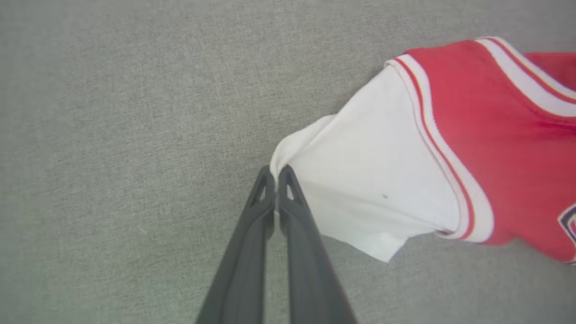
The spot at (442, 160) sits 14.6 cm from the camera.
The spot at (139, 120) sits 16.0 cm from the camera.
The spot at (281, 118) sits 16.0 cm from the camera.
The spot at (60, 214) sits 15.0 cm from the camera.
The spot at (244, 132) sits 15.8 cm from the camera.
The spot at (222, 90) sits 16.4 cm from the camera.
